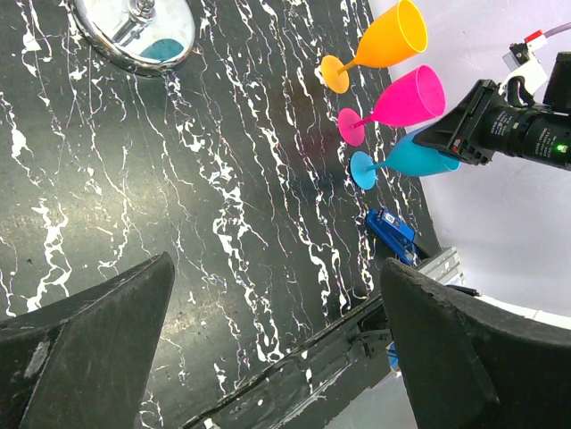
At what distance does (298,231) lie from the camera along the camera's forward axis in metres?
0.547

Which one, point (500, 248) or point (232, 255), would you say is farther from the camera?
point (500, 248)

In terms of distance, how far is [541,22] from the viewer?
604mm

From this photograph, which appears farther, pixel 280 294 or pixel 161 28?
pixel 280 294

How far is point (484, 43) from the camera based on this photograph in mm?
673

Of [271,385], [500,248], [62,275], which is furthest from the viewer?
[500,248]

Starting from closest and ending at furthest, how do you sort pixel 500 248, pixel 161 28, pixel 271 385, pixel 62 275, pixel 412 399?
pixel 412 399
pixel 62 275
pixel 161 28
pixel 271 385
pixel 500 248

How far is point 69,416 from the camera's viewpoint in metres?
0.078

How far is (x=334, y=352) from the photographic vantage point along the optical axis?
1.828 feet

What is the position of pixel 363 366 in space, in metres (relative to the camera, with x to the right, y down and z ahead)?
(0.144, 0.254, 0.591)

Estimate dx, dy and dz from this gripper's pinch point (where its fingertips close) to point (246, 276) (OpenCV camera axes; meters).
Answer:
(-0.042, 0.062, 0.329)

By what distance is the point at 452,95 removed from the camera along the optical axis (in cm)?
73.9

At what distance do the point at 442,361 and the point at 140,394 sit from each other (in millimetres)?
96

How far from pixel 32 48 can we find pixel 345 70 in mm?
487

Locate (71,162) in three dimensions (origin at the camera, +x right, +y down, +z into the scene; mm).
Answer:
(-219, -58, 367)

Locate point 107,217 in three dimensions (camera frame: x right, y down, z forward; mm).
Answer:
(-188, 1, 381)

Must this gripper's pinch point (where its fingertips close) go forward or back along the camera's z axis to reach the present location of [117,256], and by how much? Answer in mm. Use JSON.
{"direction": "forward", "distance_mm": 231}

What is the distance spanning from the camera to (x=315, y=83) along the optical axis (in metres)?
0.624

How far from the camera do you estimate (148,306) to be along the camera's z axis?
12.3cm

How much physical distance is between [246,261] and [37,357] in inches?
16.35

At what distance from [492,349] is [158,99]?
0.451 metres

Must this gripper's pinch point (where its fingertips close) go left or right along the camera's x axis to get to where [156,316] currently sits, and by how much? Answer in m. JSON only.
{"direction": "left", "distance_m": 0.044}

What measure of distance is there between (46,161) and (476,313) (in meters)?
0.400

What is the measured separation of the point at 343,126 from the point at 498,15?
0.356m

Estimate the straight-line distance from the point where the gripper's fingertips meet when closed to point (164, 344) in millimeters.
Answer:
307

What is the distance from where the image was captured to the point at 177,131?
0.447 meters
